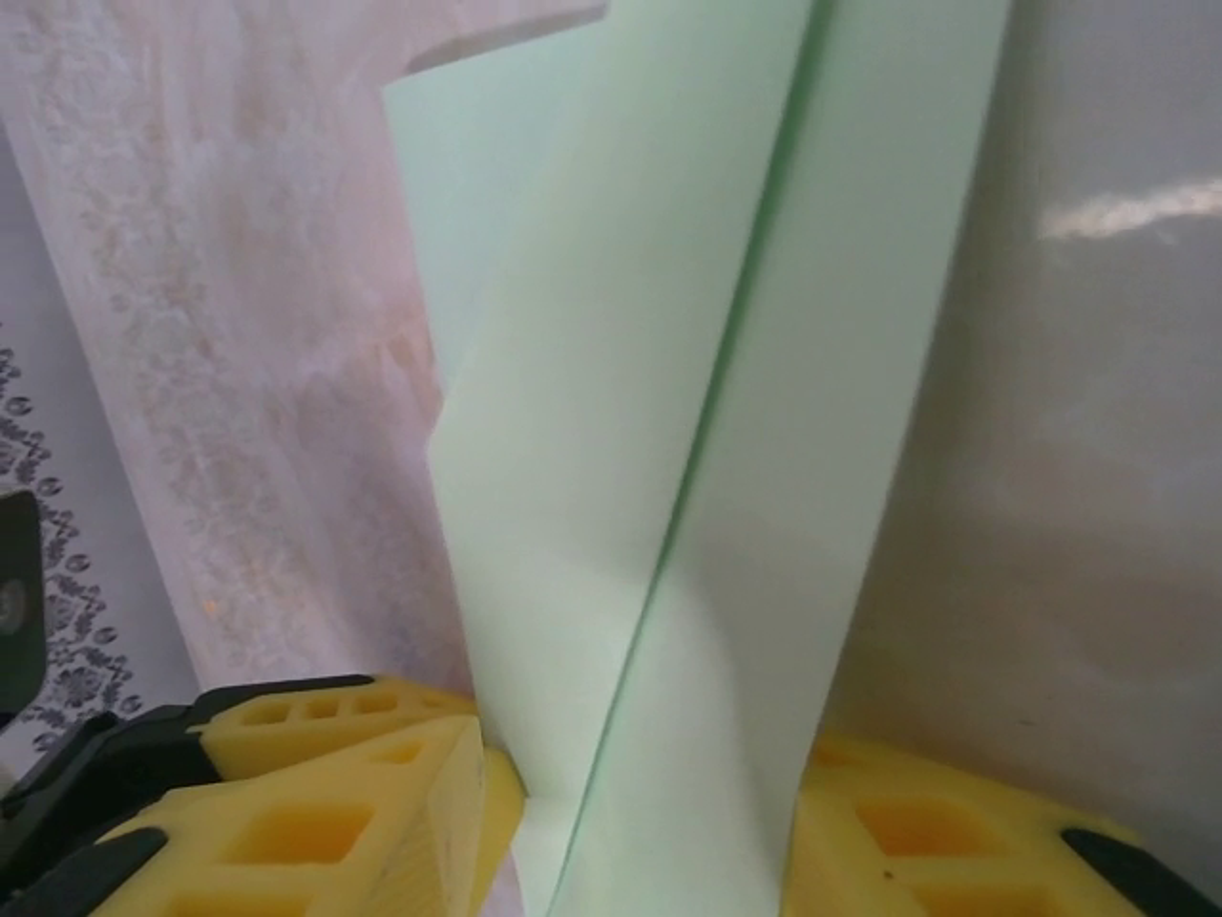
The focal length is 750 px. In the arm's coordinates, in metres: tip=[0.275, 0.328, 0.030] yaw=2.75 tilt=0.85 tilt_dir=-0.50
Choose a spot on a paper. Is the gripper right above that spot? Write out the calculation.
Paper: pixel (745, 520)
Going straight down, the gripper lands at: (694, 701)
Error right in the picture ~ 0.004 m
Error up in the picture ~ 0.029 m
Picture right, in the arm's axes = (cos(yaw), sin(yaw)) = (cos(2.75), sin(2.75)) = (-0.924, 0.382)
Picture up, in the arm's axes = (-sin(yaw), cos(yaw)) = (-0.382, -0.924)
Move = error right * picture right + error up * picture up = 0.004 * (-0.924, 0.382) + 0.029 * (-0.382, -0.924) = (-0.015, -0.025) m
New position = tip + move = (0.275, 0.328) + (-0.015, -0.025) = (0.260, 0.303) m
Length of the move = sqrt((-0.015)**2 + (-0.025)**2) = 0.029 m
Lined up (within 0.02 m)? 0.029 >= 0.02, so no
